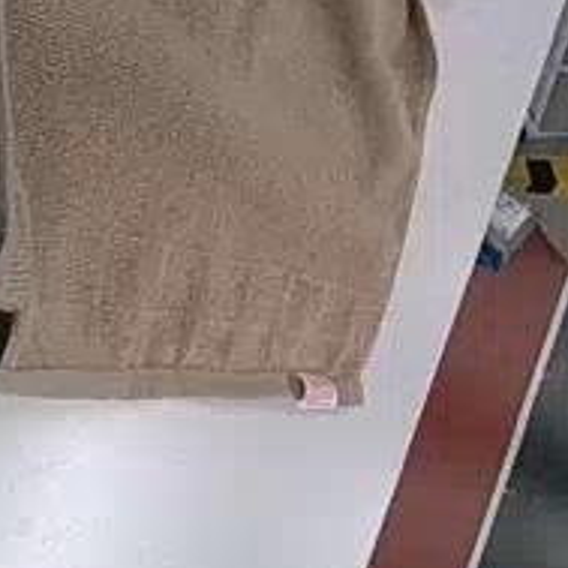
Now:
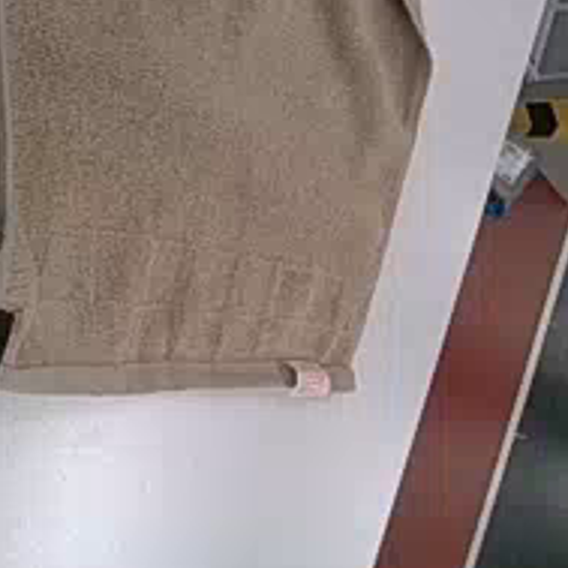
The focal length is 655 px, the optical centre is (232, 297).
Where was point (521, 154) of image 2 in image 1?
[519, 209]
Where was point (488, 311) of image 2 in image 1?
[481, 363]
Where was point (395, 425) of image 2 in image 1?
[366, 503]
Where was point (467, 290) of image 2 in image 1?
[460, 341]
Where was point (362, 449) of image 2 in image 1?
[329, 529]
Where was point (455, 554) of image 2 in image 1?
out of view
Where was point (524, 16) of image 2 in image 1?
[517, 90]
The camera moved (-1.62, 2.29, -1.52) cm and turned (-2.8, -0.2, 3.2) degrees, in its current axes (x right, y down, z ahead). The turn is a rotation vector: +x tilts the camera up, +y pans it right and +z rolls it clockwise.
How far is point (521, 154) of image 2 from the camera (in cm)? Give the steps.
In image 1: (519, 209)
Lens distortion: small
With the camera's turn undone = (519, 209) rotated by (2.8, 0.2, -3.2) degrees = (518, 160)
Shift in y = 160 - 154 = 6 px, too small to triangulate
Depth by eye ≈ 202.8 cm
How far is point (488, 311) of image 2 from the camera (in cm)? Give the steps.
In image 1: (481, 363)
Lens distortion: small
With the camera's turn undone = (481, 363) rotated by (2.8, 0.2, -3.2) degrees = (485, 317)
Shift in y = 317 - 311 = 6 px, too small to triangulate
Depth by eye ≈ 240.5 cm
